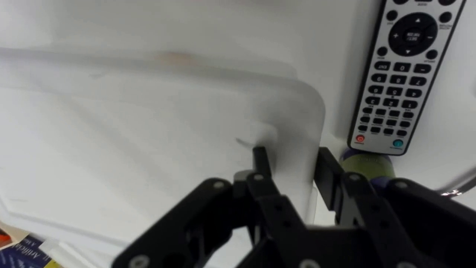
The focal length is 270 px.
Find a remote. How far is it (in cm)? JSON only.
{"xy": [405, 75], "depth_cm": 21.4}
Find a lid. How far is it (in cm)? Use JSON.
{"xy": [149, 130], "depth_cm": 17.9}
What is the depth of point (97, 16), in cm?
28.0
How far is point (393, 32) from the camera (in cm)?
19.9
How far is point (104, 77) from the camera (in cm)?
16.3
